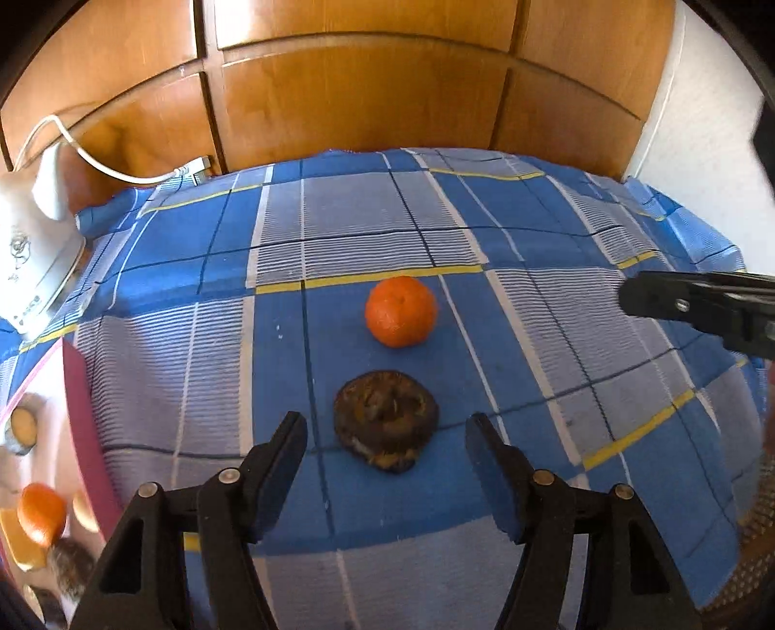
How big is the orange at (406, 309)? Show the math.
Actual span ~ 3.8 cm
Opposite edges: (366, 319), (435, 303)
Span in the image = sqrt((435 - 366)**2 + (319 - 303)**2) = 71 px
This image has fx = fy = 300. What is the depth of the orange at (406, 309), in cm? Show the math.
Depth = focal length * actual span / span in the image = 300 * 3.8 / 71 = 16.1 cm
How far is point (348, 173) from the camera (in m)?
0.28
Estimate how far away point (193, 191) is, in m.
0.26
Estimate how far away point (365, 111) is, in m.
0.29
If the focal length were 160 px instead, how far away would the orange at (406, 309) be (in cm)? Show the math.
Depth = focal length * actual span / span in the image = 160 * 3.8 / 71 = 8.6 cm
